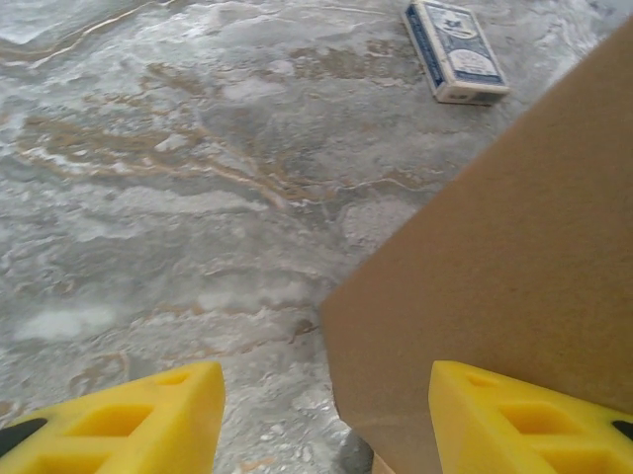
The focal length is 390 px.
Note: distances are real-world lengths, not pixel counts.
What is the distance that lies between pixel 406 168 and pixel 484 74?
119mm

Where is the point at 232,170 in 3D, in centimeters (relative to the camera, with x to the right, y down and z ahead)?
(-4.7, -3.6, 20.7)

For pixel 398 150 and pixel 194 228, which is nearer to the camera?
pixel 194 228

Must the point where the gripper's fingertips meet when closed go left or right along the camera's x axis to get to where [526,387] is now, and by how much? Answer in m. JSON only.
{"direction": "right", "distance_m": 0.038}

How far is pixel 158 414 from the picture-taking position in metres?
0.07

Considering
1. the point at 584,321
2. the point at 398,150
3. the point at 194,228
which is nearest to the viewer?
the point at 584,321

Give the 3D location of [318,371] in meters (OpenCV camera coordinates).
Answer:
(-0.001, 0.064, 0.184)

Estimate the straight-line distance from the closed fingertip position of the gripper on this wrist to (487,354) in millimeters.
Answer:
39

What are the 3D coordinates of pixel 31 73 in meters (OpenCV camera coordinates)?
(-0.139, -0.078, 0.183)

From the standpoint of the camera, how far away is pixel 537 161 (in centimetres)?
7.9

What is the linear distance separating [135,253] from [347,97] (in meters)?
0.17

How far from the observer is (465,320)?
0.10m

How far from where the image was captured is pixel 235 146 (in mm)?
213

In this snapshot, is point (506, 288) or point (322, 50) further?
point (322, 50)

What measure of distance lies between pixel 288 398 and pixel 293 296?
0.155 feet

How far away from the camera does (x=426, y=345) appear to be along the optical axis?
4.48 inches

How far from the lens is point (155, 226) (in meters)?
0.18

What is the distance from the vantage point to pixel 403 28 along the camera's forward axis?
31.8cm

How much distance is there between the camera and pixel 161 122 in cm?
20.0

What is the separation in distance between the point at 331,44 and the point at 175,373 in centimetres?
25.9

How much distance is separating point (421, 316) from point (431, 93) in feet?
0.77

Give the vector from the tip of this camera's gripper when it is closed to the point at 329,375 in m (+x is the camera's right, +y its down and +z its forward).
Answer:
(0.003, 0.031, 0.092)

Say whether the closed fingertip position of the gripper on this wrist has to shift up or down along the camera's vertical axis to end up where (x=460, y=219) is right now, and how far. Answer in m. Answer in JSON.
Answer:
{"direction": "up", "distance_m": 0.040}

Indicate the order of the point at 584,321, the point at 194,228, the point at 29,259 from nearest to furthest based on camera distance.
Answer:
the point at 584,321
the point at 29,259
the point at 194,228

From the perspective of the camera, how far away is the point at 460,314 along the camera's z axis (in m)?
0.10

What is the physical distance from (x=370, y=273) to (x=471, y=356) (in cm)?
5.5

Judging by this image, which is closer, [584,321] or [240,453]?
[584,321]
